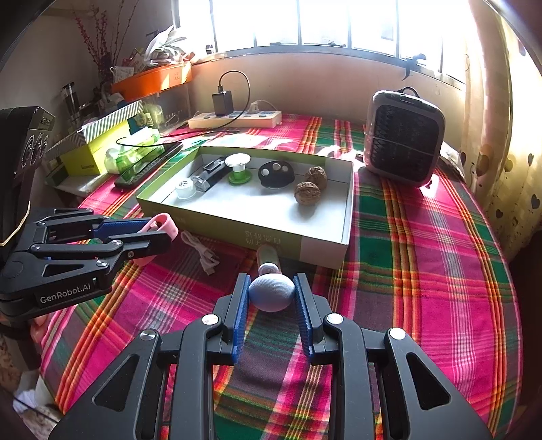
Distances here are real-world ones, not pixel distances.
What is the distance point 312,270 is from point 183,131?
0.533 meters

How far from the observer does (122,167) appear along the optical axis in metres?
0.346

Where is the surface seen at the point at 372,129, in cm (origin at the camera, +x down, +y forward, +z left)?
(-13.6, 24.2, -14.3)

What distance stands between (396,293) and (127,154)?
505mm

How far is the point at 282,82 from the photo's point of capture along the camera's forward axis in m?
0.504

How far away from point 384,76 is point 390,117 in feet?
1.128

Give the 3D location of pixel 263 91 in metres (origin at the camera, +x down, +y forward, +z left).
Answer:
(-0.411, 0.540, 0.018)

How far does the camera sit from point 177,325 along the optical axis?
147 millimetres

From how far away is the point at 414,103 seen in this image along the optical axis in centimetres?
18.6

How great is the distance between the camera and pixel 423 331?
0.124 m

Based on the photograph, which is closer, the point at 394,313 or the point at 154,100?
the point at 394,313

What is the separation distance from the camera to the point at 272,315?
6.02 inches

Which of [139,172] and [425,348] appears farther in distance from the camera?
[139,172]

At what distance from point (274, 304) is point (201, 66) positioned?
75.3 cm

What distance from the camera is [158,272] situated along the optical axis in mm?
185

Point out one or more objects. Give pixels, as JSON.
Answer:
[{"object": "white USB cable", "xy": [201, 252]}]

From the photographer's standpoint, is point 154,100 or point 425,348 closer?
point 425,348
